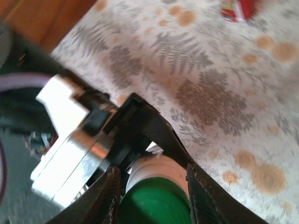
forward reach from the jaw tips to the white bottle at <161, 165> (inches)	0.9
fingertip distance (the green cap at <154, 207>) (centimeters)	1.6
